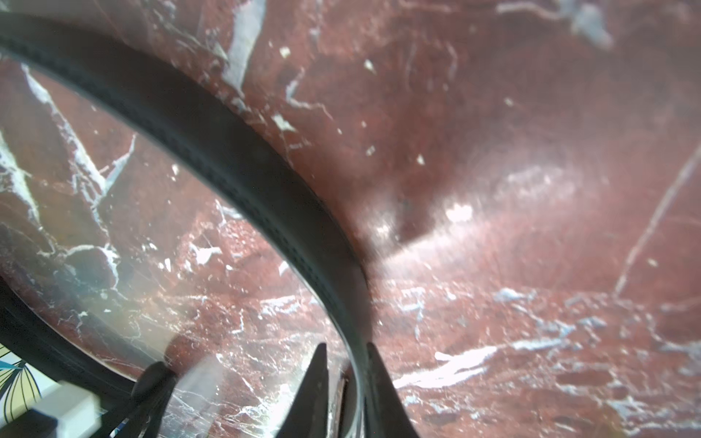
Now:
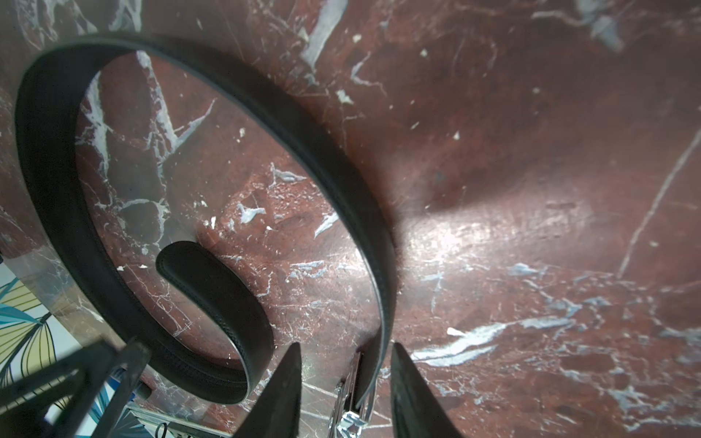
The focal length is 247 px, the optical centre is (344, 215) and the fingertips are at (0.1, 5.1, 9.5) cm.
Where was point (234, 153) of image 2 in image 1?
[172, 192]
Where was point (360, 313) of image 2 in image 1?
[341, 344]
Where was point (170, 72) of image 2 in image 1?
[75, 106]
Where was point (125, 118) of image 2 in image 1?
[40, 160]
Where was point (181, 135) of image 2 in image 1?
[108, 176]
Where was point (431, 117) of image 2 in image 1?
[388, 140]
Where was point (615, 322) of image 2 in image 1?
[612, 340]
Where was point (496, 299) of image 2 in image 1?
[484, 324]
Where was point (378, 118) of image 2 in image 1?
[327, 145]
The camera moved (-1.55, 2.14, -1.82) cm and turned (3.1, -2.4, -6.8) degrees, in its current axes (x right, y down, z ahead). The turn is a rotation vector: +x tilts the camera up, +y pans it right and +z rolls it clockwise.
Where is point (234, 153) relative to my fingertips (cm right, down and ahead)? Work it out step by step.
In image 1: (172, 192)
Lens distortion: small
With the camera's turn undone = (172, 192) rotated by (-3.1, 2.4, 6.8) degrees = (191, 187)
Shift in x = 191 − 234 = -43 px
Pixels from centre = 191 − 344 = -153 px
Depth = (focal length × move right − pixels from centre × move ahead) ÷ shift = (247 × (-1.55) − (-153) × (-1.82)) ÷ (-43) = (-382.85 − 278.46) ÷ (-43) = -661.31 ÷ (-43) = 15.4 cm
Right of the camera ≈ -6.9 cm
Down from the camera ≈ -3.6 cm
From the fingertips = (right, down, depth) − fingertips = (-6.9, -3.6, 15.4) − (0.1, 5.1, 9.5) = (-7.0, -8.7, 5.9) cm
Between the fingers? no
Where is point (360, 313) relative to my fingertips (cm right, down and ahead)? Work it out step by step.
In image 1: (341, 344)
Lens distortion: small
With the camera's turn undone = (341, 344) rotated by (-3.1, 2.4, 6.8) degrees = (335, 361)
Shift in y = 361 − 313 = 48 px
Pixels from centre = 361 − 215 = 146 px
Depth = (focal length × move down − pixels from centre × move ahead) ÷ shift = (247 × 2.14 − 146 × (-1.82)) ÷ 48 = (528.58 − (-265.72)) ÷ 48 = 794.3 ÷ 48 = 16.5 cm
Right of the camera ≈ 1.1 cm
Down from the camera ≈ 6.2 cm
From the fingertips = (right, down, depth) − fingertips = (1.1, 6.2, 16.5) − (0.1, 5.1, 9.5) = (1.0, 1.1, 7.0) cm
Between the fingers? no
